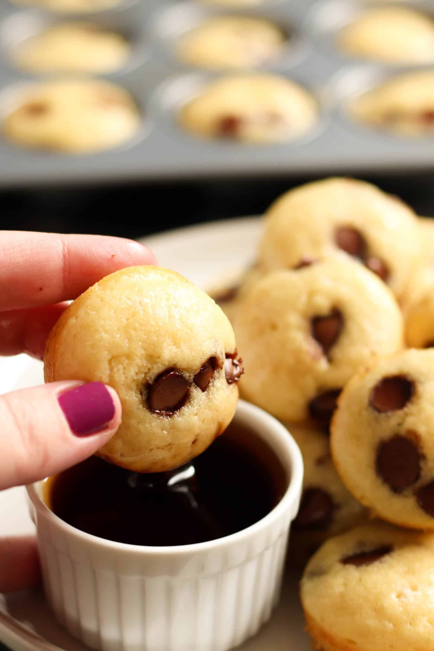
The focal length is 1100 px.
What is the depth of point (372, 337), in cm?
24.1
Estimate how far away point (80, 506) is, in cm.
22.2
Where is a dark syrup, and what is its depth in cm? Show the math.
Pixel: (172, 495)
Edge pixels: (51, 509), (286, 480)
Size in pixels = sqrt((286 - 51)**2 + (509 - 480)**2) = 237 px
Physical size ~ 4.8 cm
Depth = focal length * physical size / size in pixels = 1100 * 4.8 / 237 = 22.3 cm
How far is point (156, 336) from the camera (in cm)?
19.3
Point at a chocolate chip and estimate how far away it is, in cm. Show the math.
Pixel: (398, 462)
Edge pixels: (396, 434), (401, 491)
Size in pixels = sqrt((401 - 396)**2 + (491 - 434)**2) = 57 px
Physical size ~ 1.1 cm
Depth = focal length * physical size / size in pixels = 1100 * 1.1 / 57 = 21.2 cm
